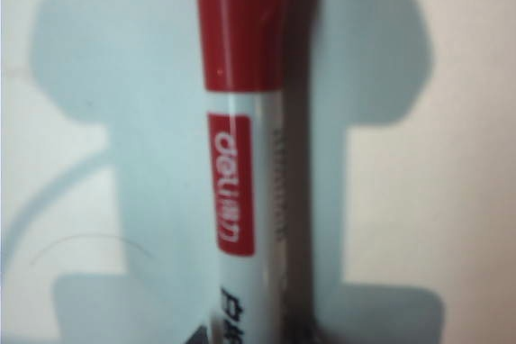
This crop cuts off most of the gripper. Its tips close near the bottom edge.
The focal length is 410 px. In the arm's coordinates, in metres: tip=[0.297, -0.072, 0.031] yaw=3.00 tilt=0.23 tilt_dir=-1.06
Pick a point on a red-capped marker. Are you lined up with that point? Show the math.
Red-capped marker: pixel (240, 178)
Where the gripper would land: (255, 343)
Offset right in the image ≈ 0.001 m
Offset up in the image ≈ 0.044 m
Image right, in the arm's axes = (cos(yaw), sin(yaw)) = (cos(3.00), sin(3.00)) = (-0.990, 0.141)
Image up, in the arm's axes = (-sin(yaw), cos(yaw)) = (-0.141, -0.990)
Move = offset right · image right + offset up · image up = 0.001 · (-0.990, 0.141) + 0.044 · (-0.141, -0.990) = (-0.007, -0.043) m
New position = tip + move = (0.297, -0.072) + (-0.007, -0.043) = (0.290, -0.115) m
Length of the move = √((-0.007)² + (-0.043)²) = 0.044 m
Lined up (within 0.02 m)? 0.044 ≥ 0.02, so no
